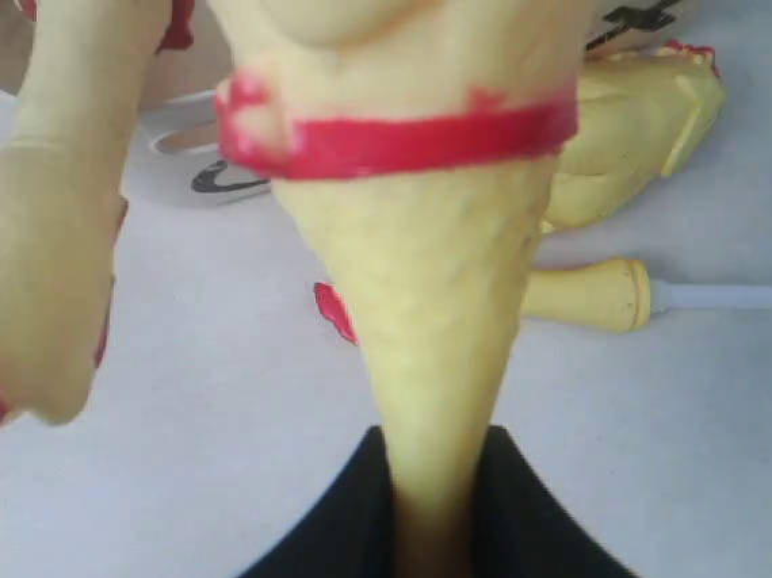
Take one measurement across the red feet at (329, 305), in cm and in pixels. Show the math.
Actual size ~ 3.0 cm
Endpoints: (320, 283), (344, 337)
Apparent size = sqrt((344 - 320)**2 + (337 - 283)**2) = 59 px
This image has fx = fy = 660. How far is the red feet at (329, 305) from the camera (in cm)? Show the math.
Distance from the camera = focal length * actual size / apparent size = 660 * 3.0 / 59 = 33.6 cm
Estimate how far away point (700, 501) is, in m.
0.360
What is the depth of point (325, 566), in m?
0.073
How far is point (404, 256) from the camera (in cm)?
8.3
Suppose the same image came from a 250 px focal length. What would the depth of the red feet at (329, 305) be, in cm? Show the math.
Distance from the camera = focal length * actual size / apparent size = 250 * 3.0 / 59 = 12.7 cm
